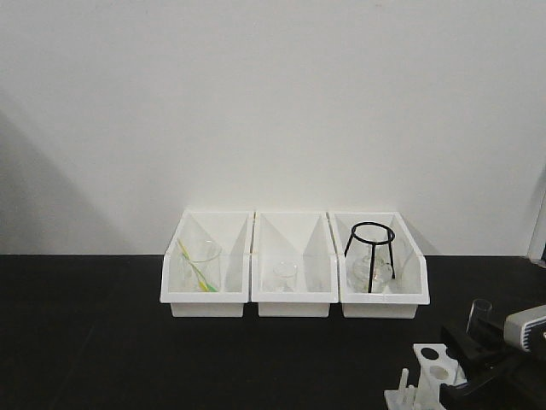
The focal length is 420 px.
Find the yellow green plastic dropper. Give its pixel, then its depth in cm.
(204, 283), 84.6 cm
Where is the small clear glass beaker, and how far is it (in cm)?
(284, 272), 88.4 cm
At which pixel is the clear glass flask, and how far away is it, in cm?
(360, 258), 94.7 cm
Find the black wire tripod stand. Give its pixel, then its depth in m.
(372, 233), 0.920 m
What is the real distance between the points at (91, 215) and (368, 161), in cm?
61.5
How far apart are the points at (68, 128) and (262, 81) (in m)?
0.405
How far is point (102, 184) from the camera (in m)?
0.903
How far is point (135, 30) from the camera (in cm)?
77.6
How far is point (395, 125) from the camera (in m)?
0.842
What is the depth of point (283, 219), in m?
0.917
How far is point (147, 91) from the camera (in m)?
0.819
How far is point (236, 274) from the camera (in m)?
0.898
